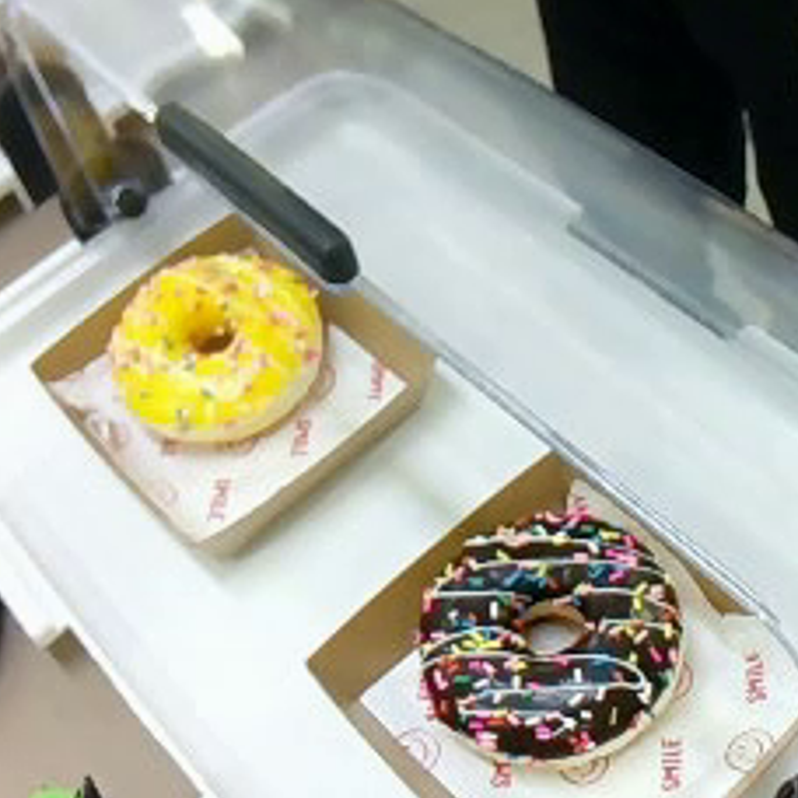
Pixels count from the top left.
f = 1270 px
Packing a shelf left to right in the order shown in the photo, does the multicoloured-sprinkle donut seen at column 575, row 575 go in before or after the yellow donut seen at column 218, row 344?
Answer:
After
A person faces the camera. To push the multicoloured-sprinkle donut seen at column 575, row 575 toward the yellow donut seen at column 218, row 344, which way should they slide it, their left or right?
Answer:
Right
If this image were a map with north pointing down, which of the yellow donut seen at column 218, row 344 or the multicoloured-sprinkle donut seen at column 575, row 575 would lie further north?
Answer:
The multicoloured-sprinkle donut
